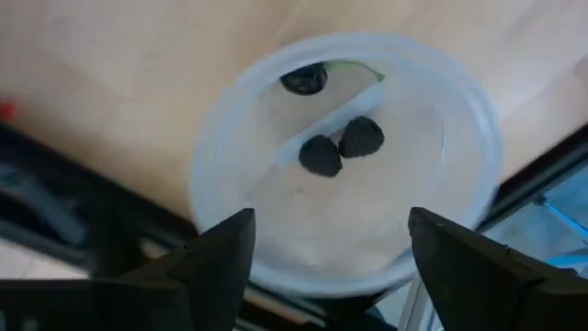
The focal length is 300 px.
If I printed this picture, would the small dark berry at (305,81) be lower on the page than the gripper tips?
no
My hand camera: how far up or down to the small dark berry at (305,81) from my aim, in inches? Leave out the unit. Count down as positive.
-1.8
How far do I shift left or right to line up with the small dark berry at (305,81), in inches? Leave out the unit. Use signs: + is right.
-0.2
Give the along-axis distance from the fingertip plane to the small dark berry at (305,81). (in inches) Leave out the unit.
2.6
